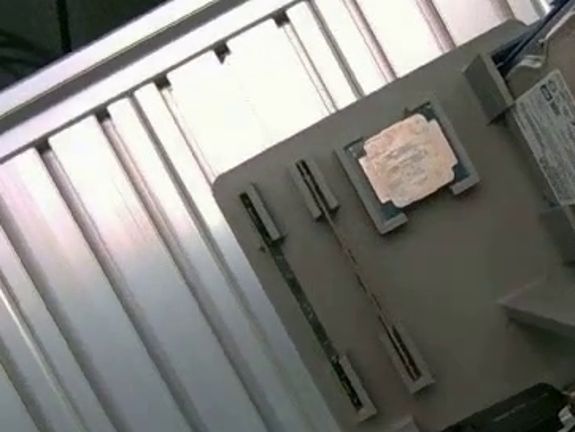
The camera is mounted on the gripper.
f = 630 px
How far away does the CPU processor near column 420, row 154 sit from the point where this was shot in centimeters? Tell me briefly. Its depth is about 34.9cm.
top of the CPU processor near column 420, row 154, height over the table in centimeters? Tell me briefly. It reaches 2.4cm.
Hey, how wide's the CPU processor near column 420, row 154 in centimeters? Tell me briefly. The CPU processor near column 420, row 154: about 6.2cm.
